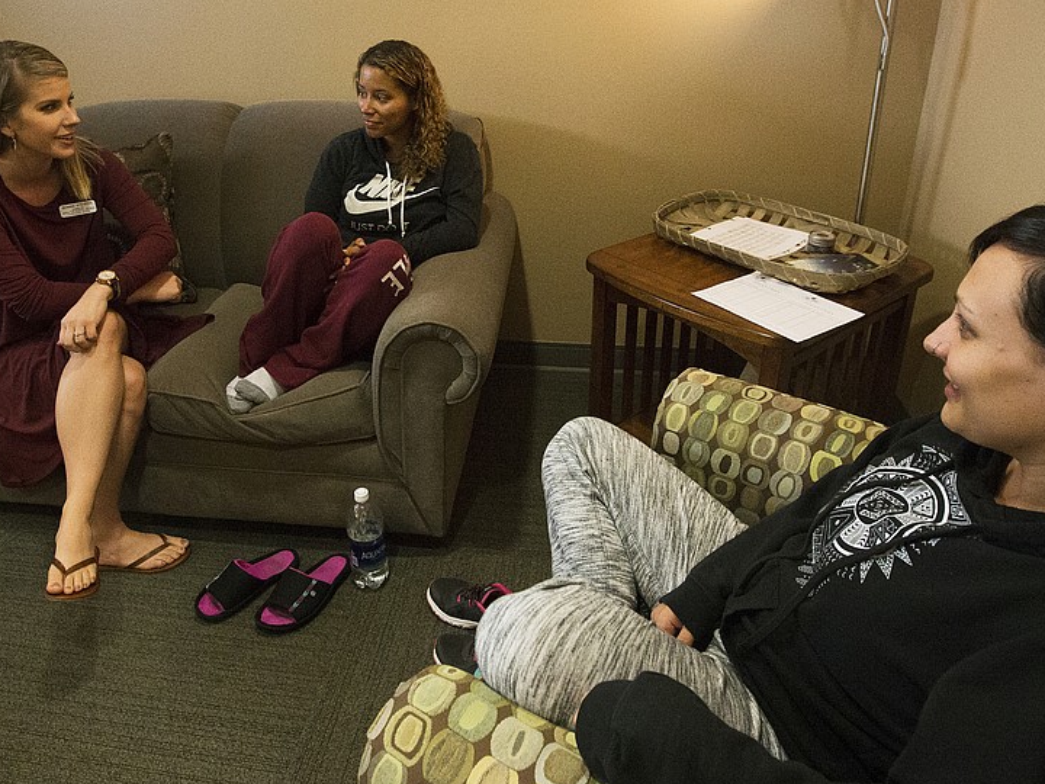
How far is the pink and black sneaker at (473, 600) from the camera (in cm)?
163.3
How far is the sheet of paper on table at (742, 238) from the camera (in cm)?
193.7
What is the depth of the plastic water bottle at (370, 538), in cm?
173.6
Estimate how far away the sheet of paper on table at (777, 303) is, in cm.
164.3
